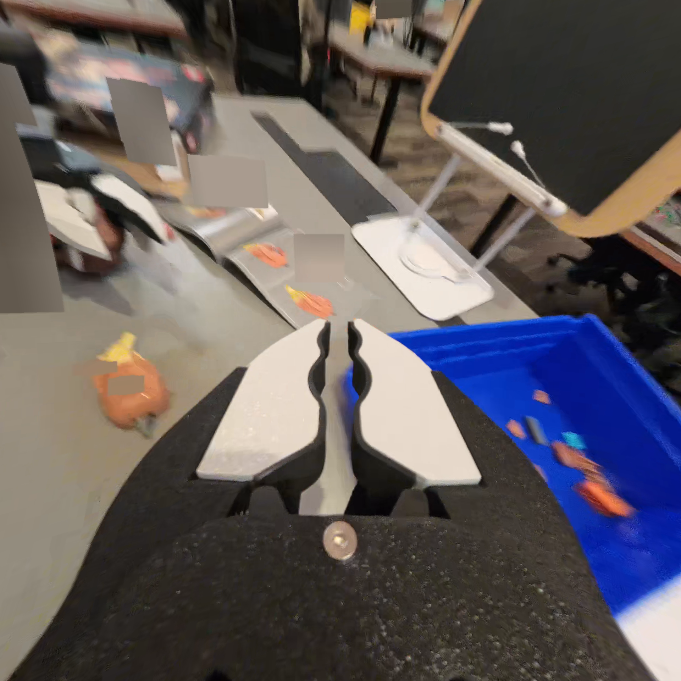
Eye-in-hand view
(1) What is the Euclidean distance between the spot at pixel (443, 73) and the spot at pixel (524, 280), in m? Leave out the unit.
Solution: 1.990
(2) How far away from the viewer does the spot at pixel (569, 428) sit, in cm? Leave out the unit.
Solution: 35.6
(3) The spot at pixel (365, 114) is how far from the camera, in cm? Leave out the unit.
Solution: 325.8
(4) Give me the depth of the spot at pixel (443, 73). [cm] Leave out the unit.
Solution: 41.1
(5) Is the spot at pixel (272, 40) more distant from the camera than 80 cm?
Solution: yes
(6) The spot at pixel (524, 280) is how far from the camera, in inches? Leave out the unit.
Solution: 79.8
